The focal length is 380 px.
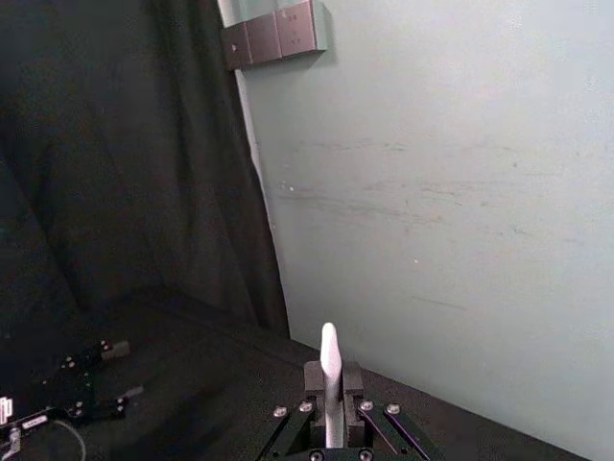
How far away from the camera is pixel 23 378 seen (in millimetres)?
697

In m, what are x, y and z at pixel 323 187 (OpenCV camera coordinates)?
(0.042, -0.103, 0.900)

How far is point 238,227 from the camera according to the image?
1030 mm

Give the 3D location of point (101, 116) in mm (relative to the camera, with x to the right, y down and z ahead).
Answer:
(-448, -250, 819)

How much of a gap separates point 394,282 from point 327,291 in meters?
0.213

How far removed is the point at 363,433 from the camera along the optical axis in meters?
0.136

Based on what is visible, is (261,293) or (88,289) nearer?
(88,289)

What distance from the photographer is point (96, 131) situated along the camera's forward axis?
822 millimetres

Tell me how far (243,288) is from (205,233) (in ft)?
0.659

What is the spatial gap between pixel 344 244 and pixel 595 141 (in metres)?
0.524

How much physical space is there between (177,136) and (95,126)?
0.175 meters

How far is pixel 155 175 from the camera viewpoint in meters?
0.917

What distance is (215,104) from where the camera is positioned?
36.20 inches

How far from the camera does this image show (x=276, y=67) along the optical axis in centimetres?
85.6

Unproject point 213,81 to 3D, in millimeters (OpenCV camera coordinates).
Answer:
(-223, -359, 903)

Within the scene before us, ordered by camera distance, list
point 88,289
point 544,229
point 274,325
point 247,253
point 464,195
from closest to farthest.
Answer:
point 544,229 < point 464,195 < point 88,289 < point 247,253 < point 274,325

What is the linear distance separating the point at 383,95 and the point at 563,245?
41.4 centimetres

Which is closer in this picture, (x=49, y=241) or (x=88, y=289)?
(x=49, y=241)

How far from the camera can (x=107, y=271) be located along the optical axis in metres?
0.916

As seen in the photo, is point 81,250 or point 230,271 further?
point 230,271

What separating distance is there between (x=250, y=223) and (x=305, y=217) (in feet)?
0.512

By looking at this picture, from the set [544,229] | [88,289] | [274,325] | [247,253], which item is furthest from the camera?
[274,325]

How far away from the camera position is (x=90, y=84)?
79.2 centimetres
